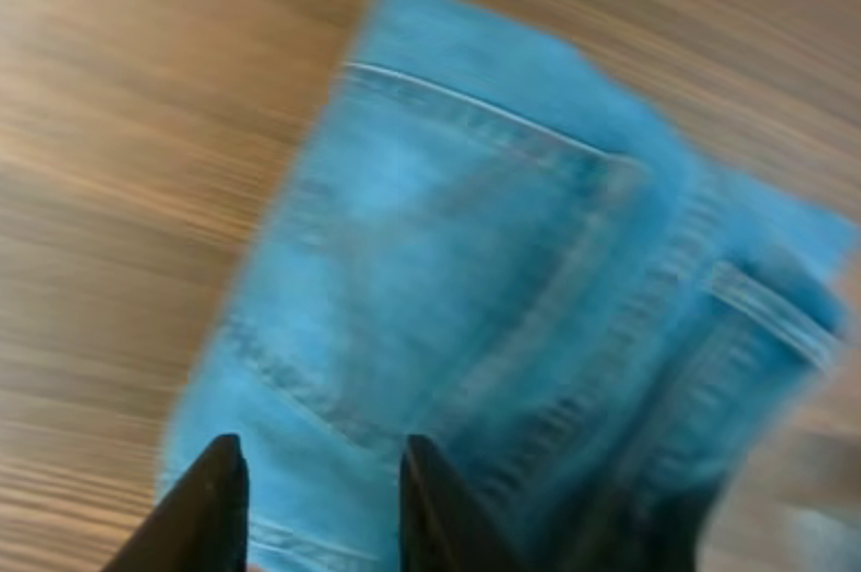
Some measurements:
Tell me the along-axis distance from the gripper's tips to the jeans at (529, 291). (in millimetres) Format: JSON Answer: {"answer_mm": 211}
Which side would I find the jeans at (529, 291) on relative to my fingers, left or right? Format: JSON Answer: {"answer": "right"}
